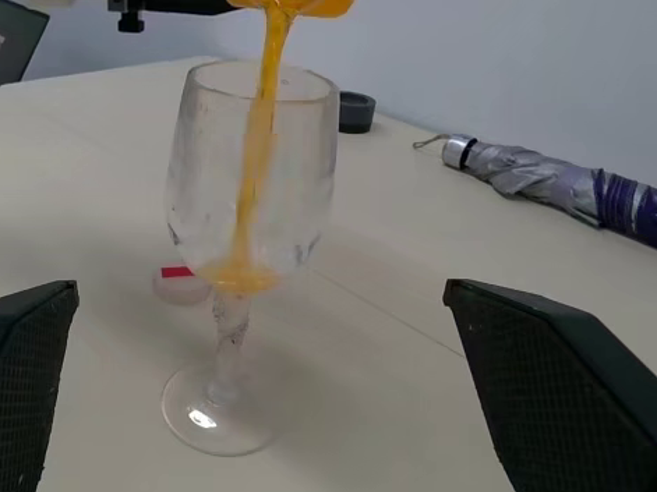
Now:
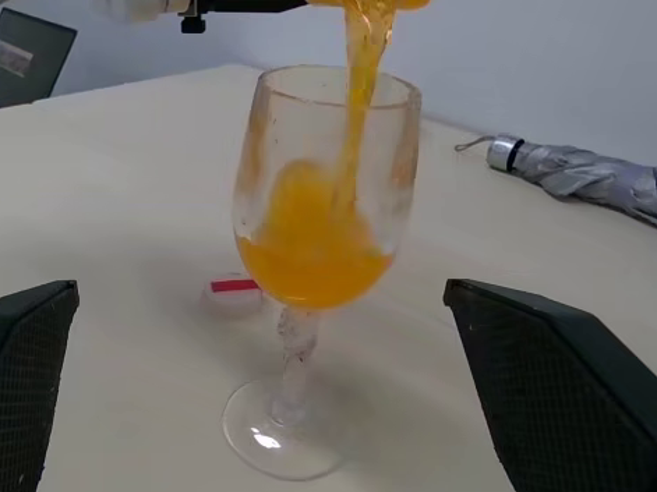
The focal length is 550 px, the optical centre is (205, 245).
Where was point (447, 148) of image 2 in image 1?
[405, 145]
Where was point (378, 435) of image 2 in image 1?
[307, 416]
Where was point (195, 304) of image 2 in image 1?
[141, 290]
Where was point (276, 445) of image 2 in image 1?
[212, 424]
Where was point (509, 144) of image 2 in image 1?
[463, 143]
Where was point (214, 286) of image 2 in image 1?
[163, 272]
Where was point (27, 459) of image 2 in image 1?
on the gripper
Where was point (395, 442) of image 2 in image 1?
[322, 422]
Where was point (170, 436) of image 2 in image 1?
[108, 414]
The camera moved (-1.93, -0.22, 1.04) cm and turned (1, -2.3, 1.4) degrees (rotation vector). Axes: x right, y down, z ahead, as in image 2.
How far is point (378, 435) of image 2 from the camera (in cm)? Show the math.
Match in image 1: (307, 416)
Lens distortion: small
With the camera's turn undone = (307, 416) rotated by (-1, 2.3, -1.4) degrees = (335, 425)
Shift in x = 335 − 378 = -43 px
Pixels from centre = 335 − 205 = 130 px
Depth = (focal length × move right − pixels from centre × move ahead) ÷ shift = (550 × (-1.93) − 130 × 1.04) ÷ (-43) = (-1061.5 − 135.2) ÷ (-43) = -1196.7 ÷ (-43) = 27.8 cm
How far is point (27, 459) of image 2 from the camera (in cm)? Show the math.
Match in image 1: it moves with the camera, so can't triangulate
Estimated depth ≈ 7.7 cm
